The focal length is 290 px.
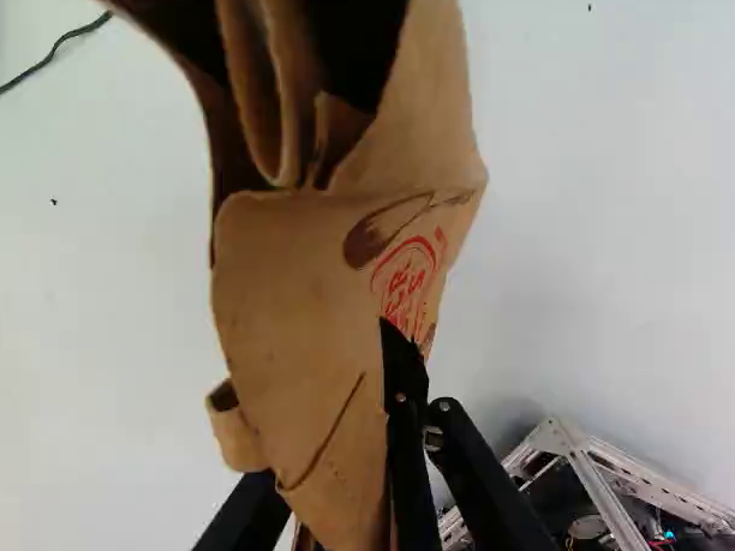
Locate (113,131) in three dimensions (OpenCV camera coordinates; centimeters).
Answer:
(-34.2, -19.4, 39.3)

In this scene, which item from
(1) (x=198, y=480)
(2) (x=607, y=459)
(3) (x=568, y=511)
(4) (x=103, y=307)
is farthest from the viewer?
(1) (x=198, y=480)

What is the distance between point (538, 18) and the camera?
0.319m

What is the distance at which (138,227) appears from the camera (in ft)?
1.426

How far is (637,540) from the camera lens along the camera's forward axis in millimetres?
263

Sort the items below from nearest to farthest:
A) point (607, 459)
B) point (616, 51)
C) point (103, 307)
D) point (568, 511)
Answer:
1. point (616, 51)
2. point (568, 511)
3. point (607, 459)
4. point (103, 307)

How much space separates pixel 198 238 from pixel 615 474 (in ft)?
2.349

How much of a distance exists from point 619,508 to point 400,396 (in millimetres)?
387

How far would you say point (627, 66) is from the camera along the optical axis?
323 mm

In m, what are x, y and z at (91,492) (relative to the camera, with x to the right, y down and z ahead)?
(-0.649, 0.511, 0.652)

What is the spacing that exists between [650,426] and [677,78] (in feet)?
1.763

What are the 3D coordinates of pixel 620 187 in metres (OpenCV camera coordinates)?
(0.330, -0.115, 0.364)

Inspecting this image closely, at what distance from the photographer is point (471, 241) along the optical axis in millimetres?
408

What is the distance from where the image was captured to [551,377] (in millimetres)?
458

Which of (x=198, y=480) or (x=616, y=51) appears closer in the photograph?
(x=616, y=51)

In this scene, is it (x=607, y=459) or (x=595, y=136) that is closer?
(x=595, y=136)

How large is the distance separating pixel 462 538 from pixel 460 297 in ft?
1.424

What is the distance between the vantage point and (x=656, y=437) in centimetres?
47.5

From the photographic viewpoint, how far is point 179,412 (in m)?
0.548

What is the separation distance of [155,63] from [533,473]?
2.521ft

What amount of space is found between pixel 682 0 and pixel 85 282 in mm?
894

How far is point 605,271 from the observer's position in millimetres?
398
